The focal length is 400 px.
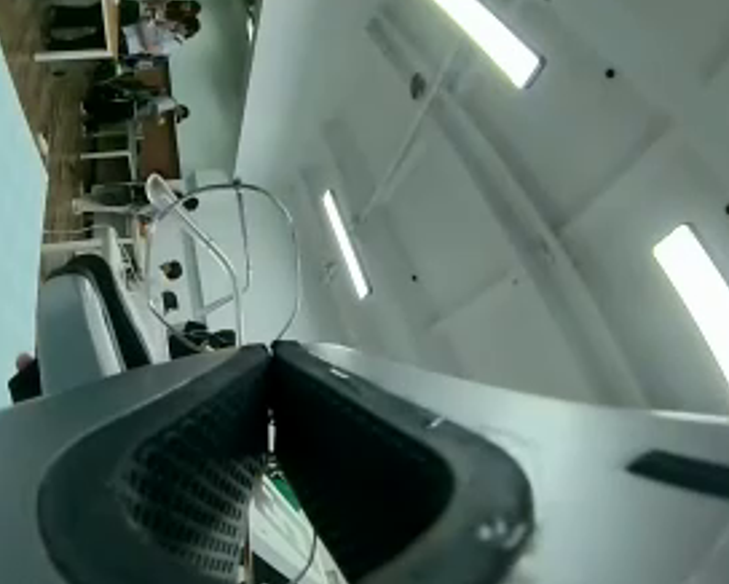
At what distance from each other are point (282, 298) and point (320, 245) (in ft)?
2.978

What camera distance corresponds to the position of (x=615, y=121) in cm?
232.8

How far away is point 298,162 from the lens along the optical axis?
17.182ft

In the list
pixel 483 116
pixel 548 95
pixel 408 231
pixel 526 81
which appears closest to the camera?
pixel 526 81

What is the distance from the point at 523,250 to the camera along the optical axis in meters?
3.067

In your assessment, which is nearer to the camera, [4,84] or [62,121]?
[4,84]

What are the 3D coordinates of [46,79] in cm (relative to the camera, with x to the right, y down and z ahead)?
(-268.6, -166.9, 240.0)

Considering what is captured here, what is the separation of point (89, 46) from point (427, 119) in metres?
3.148

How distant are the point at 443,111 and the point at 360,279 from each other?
1.777m

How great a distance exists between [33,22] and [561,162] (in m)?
4.161

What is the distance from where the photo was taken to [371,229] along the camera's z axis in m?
4.829

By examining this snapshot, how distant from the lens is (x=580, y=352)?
2.978 meters

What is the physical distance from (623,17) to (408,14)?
78.20 inches

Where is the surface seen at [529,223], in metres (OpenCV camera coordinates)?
(1.232, -0.453, 3.022)

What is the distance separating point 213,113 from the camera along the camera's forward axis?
440.7 centimetres

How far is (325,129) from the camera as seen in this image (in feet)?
15.829

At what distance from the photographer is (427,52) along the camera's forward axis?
324.5 centimetres

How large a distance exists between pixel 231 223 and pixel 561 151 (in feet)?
12.285

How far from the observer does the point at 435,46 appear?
3.166 metres

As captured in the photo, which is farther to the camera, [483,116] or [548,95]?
[483,116]

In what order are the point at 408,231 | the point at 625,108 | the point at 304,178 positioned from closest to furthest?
1. the point at 625,108
2. the point at 408,231
3. the point at 304,178

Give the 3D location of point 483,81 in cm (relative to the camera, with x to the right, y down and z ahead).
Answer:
(103.1, -160.5, 297.8)

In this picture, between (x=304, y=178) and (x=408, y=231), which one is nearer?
(x=408, y=231)
